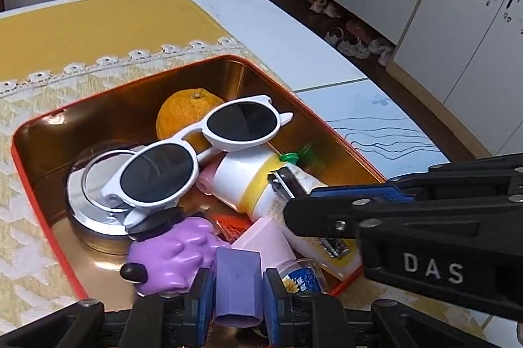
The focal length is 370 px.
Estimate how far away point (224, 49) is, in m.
0.391
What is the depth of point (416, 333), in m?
0.083
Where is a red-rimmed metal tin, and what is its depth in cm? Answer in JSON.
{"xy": [31, 137], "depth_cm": 20.0}
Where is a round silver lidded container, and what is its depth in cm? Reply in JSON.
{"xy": [97, 201], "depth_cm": 20.6}
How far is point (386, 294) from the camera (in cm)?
24.0
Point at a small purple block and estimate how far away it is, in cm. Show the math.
Position in the image: (238, 280)
Opposite edges: (238, 327), (239, 249)
Size in the image = √((239 − 238)² + (327 − 249)²) = 78 px
True size ≈ 3.3 cm
Distance from the camera = focal length × true size / size in the image = 370 × 3.3 / 78 = 15.7 cm
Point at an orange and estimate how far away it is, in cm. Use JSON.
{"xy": [186, 112], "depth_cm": 23.0}
